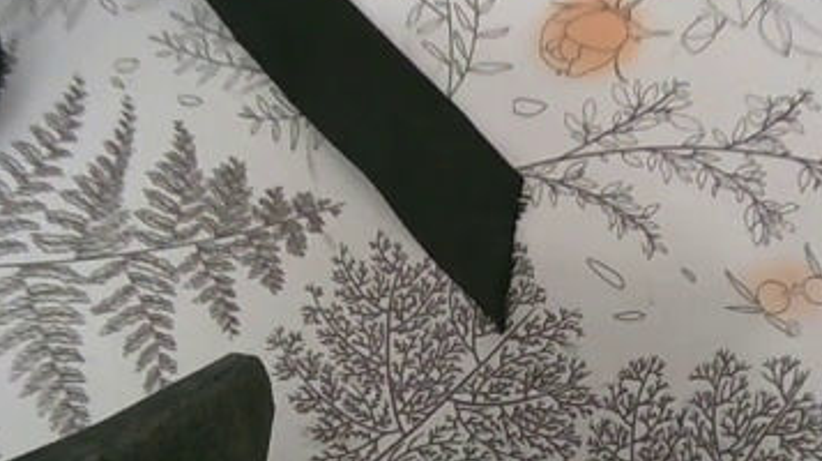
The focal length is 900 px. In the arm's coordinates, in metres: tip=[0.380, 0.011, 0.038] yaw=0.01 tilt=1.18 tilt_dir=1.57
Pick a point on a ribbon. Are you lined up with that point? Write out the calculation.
Ribbon: pixel (325, 51)
Spot straight below the gripper: (544, 400)
Gap right in the image ≈ -0.046 m
Gap up in the image ≈ 0.072 m
Image right, in the arm's axes = (cos(yaw), sin(yaw)) = (cos(0.01), sin(0.01)) = (1.000, 0.010)
Image up, in the arm's axes = (-sin(yaw), cos(yaw)) = (-0.010, 1.000)
Move = gap right × image right + gap up × image up = -0.046 × (1.000, 0.010) + 0.072 × (-0.010, 1.000) = (-0.047, 0.072) m
Target = tip + move = (0.380, 0.011) + (-0.047, 0.072) = (0.333, 0.083) m
Distance to move = √((-0.047)² + 0.072²) = 0.086 m
Lined up (within 0.02 m)? 0.086 ≥ 0.02, so no
